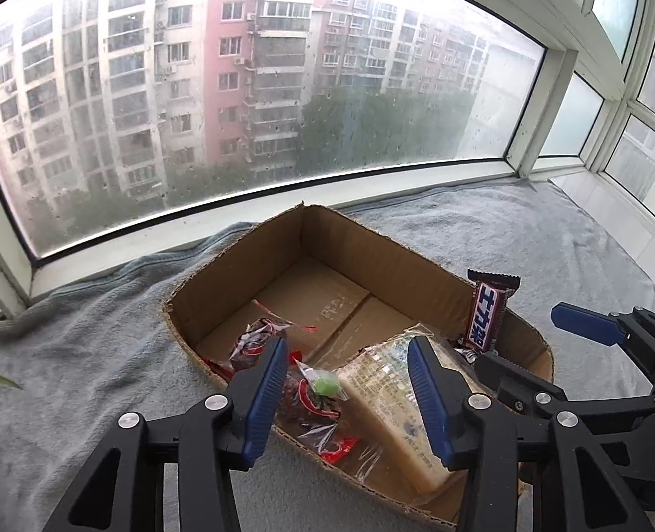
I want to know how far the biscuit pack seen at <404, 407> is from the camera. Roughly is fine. 18 cm
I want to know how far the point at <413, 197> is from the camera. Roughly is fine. 42 cm
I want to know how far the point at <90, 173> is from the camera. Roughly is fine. 22 cm
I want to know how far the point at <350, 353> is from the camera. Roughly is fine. 24 cm
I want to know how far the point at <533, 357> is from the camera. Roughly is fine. 20 cm
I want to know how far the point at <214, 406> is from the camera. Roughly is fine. 7 cm
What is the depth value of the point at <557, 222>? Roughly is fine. 46 cm
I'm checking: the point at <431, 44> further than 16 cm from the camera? yes
